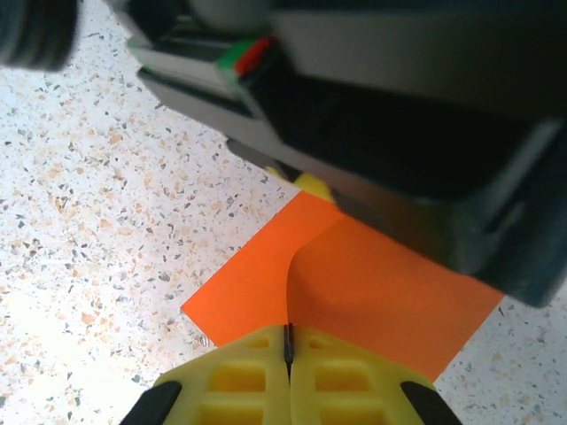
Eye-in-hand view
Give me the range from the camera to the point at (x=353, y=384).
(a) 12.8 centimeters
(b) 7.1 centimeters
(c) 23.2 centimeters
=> b
